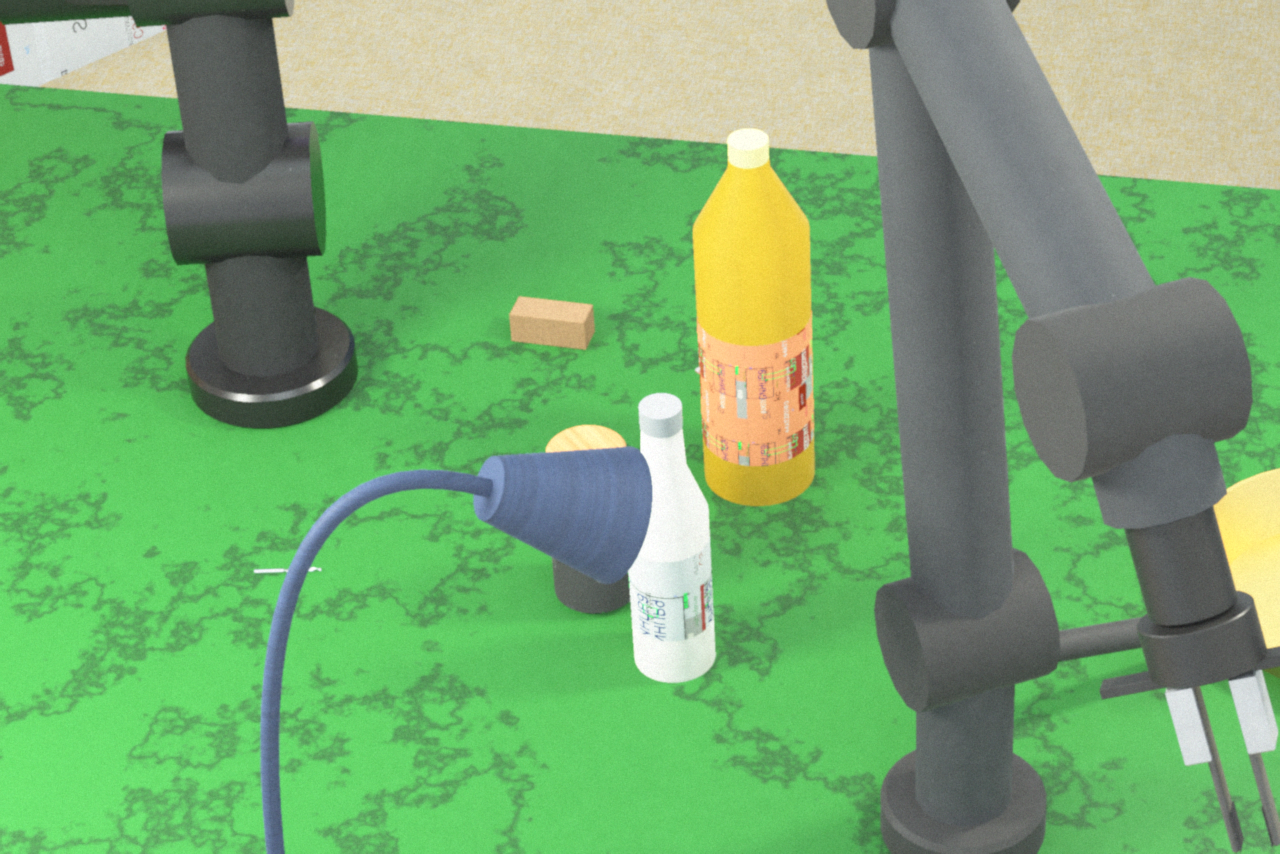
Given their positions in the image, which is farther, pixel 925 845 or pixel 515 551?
pixel 515 551

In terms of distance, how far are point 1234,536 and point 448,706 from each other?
2.002 feet

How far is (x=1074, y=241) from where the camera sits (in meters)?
1.549

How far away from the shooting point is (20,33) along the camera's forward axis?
4498mm

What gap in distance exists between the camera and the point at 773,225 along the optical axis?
220.9cm

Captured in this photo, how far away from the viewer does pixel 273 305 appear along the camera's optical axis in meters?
2.426

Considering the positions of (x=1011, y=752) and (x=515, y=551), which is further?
(x=515, y=551)

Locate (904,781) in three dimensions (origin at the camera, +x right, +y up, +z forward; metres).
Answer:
(0.182, -0.243, 2.042)

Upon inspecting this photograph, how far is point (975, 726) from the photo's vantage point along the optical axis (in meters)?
1.950

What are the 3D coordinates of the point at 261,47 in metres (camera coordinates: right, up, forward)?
(-0.293, 0.294, 2.302)

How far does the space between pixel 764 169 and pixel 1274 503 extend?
1.550 feet

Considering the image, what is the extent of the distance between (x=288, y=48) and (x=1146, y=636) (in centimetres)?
324.7

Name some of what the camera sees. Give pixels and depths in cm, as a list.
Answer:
- bottle (754, 332): 224.8 cm

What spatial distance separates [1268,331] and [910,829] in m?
0.701

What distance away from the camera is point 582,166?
2769 mm

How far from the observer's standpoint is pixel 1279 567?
2.250 metres

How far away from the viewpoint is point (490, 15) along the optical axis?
4666 millimetres

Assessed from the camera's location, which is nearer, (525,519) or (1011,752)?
(525,519)
